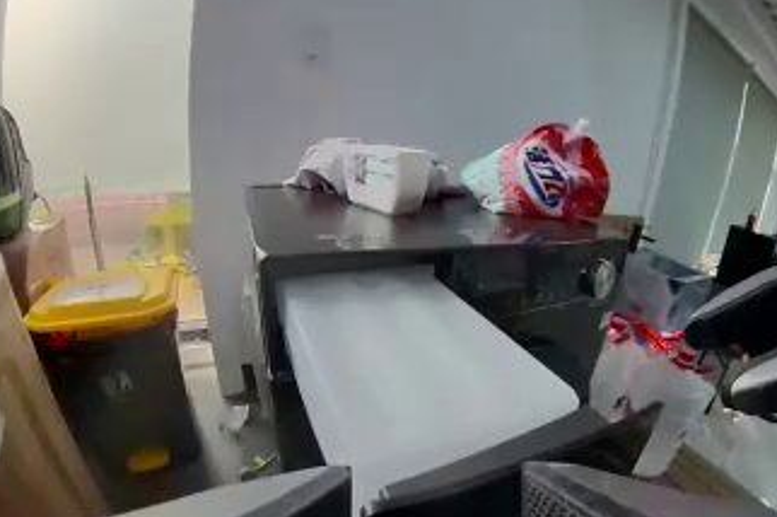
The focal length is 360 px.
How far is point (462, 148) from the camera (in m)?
1.347
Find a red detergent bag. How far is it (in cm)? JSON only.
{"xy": [548, 175], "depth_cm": 62.1}
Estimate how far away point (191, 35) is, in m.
0.784
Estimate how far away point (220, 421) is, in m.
1.123
